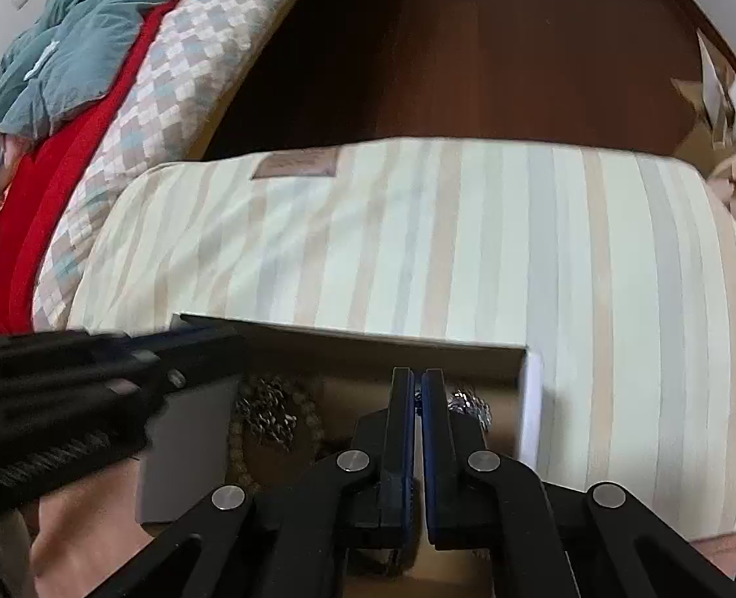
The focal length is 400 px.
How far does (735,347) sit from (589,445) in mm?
103

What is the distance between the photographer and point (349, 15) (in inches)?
46.60

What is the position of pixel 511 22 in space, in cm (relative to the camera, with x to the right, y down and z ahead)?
(40.8, -83.0, 94.0)

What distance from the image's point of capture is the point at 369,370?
219 millimetres

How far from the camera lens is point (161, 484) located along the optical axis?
7.08 inches

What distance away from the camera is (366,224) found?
10.25 inches

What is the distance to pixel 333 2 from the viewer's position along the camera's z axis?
126.7cm

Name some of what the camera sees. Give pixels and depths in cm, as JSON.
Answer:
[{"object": "bed", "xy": [112, 49], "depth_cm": 44.4}, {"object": "box", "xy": [354, 338], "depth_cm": 16.4}]

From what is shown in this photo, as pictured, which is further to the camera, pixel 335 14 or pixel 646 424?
pixel 335 14

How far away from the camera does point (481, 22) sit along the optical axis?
97.5 cm

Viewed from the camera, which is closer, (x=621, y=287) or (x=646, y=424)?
(x=646, y=424)

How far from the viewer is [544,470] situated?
177mm

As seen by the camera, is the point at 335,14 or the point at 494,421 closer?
the point at 494,421

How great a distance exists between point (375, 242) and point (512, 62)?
3.044 ft

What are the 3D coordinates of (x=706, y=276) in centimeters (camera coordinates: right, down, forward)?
(19.1, -1.0, 16.8)

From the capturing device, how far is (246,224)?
11.58 inches

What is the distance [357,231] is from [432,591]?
0.22 m

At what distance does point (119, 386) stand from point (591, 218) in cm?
24.4
